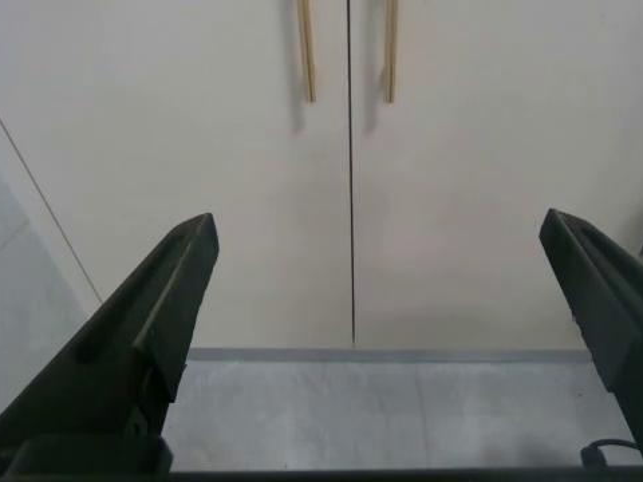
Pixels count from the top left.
Q1. depth of the white double cupboard doors seen at <351, 174>
Measure in centimetres.
A1. 51.7cm

Q2. Pixel <592, 34> further away than pixel <286, 281>? Write 1 for yes and 0 for no.
A2. 0

Q3. distance camera pixel <300, 31>
Measure in centimetres.
A3. 41.4cm

Q4. Report the depth value at pixel <520, 281>. Measure in centimetres.
A4. 62.0cm

Q5. Please report the distance between the lens and pixel <414, 285>. Measure in centimetres.
A5. 63.6cm

Q6. Under 20cm from the camera, pixel <142, 52>? Write 1 for yes and 0 for no.
A6. 0

Q7. depth of pixel <202, 138>
Measure in centimetres.
A7. 50.0cm

